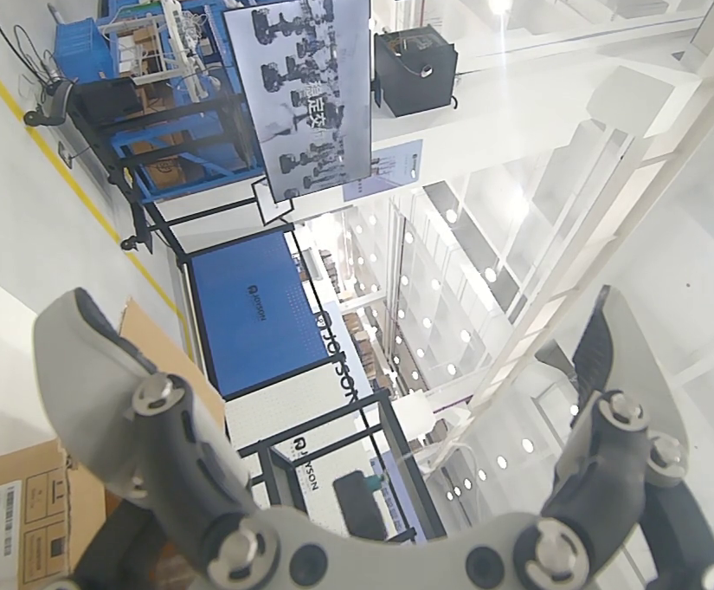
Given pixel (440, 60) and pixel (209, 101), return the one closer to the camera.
pixel (209, 101)
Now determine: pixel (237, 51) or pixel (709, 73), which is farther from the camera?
Farther: pixel (709, 73)
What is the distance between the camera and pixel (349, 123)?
Roughly 9.4 ft from the viewpoint.
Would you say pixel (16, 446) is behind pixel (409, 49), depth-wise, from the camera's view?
No
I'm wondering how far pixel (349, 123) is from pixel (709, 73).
It comes to 12.8 ft.
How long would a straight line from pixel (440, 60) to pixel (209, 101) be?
Best guess: 6.5 ft.
